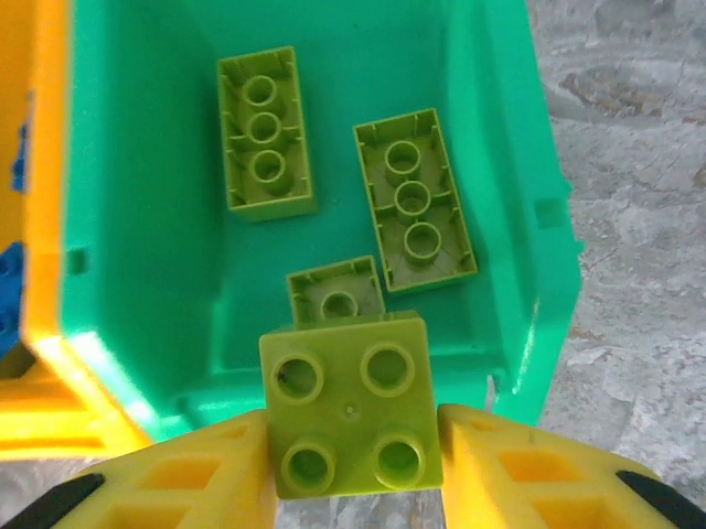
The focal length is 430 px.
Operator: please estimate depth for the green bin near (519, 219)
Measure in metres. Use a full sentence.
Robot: Seen from the camera, the green bin near (519, 219) lies at a depth of 0.099 metres.
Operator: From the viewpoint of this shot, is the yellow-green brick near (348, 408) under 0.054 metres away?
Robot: no
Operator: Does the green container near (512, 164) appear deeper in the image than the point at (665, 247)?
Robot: no
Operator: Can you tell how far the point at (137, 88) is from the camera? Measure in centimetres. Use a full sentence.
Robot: The point at (137, 88) appears at a camera distance of 12.7 centimetres.
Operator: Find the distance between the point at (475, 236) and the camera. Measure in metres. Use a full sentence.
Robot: Relative to the camera, the point at (475, 236) sits at a depth of 0.141 metres.
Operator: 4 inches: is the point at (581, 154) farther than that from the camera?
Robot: yes
